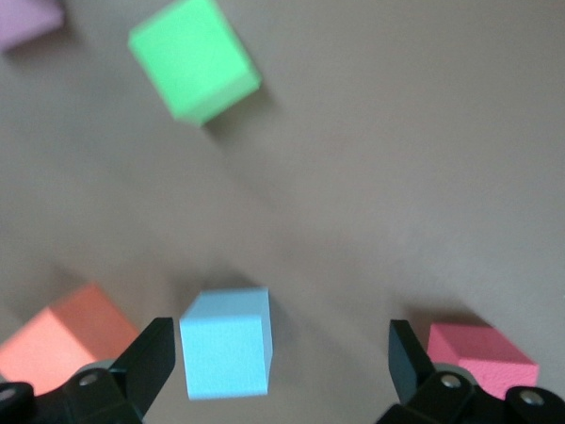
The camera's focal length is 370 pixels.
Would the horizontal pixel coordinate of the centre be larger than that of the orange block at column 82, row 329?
yes
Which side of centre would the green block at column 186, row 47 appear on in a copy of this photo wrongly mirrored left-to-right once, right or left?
right
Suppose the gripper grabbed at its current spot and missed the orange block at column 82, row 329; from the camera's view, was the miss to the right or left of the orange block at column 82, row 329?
right
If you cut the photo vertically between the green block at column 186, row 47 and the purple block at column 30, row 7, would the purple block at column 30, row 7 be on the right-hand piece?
no
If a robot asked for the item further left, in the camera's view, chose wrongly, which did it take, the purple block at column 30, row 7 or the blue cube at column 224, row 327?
the blue cube
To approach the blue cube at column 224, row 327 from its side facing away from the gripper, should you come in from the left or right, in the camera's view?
left
